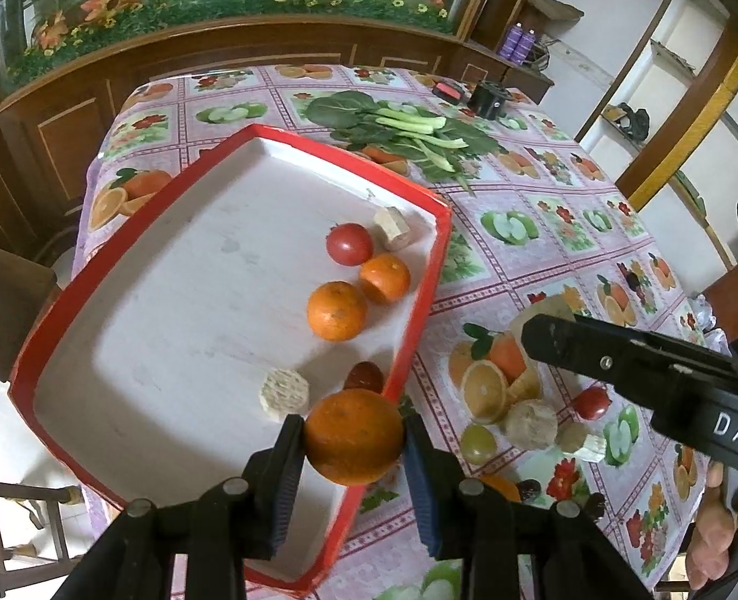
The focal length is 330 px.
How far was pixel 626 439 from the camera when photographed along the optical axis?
232 mm

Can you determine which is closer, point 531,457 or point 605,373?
point 605,373

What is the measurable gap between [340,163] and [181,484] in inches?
10.57

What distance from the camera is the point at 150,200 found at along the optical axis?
0.19m

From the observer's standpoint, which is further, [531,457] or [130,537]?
[531,457]

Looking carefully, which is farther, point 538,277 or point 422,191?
point 538,277

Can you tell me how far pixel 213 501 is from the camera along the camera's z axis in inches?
2.49

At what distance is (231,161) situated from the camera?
256 mm

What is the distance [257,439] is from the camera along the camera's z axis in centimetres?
15.7

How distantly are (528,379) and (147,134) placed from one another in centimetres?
44.2

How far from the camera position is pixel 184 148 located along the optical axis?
0.27 metres

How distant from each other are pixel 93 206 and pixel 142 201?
62mm

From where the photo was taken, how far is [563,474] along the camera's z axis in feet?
0.66

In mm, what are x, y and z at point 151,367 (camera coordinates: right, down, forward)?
(-125, 36, 158)

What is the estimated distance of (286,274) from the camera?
0.22 m

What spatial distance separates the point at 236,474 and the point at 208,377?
57 millimetres

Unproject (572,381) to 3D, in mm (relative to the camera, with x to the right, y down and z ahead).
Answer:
(181, 67, 246)

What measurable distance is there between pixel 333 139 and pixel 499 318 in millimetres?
250

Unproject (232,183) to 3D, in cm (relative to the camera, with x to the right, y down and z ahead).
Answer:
(-11.4, -10.3, 25.3)

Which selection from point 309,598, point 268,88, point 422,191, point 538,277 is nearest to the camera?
point 309,598

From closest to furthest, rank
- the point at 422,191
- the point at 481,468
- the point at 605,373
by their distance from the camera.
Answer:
the point at 605,373
the point at 481,468
the point at 422,191

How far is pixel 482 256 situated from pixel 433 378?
13.4cm

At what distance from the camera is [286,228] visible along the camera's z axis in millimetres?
241
